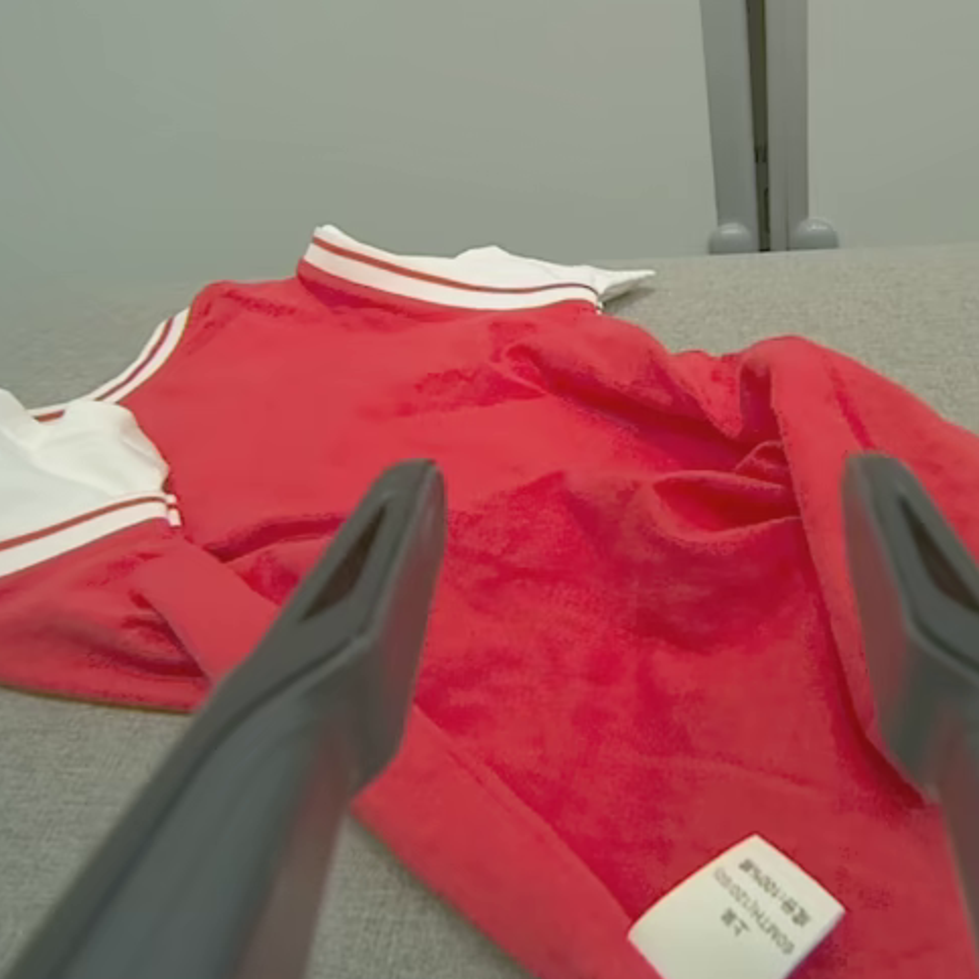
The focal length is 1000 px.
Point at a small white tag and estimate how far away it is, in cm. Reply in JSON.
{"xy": [736, 923], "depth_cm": 18.0}
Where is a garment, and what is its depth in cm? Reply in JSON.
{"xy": [647, 706], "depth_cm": 23.7}
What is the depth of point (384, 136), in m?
0.879
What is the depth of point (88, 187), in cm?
95.0
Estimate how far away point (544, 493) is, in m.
0.276
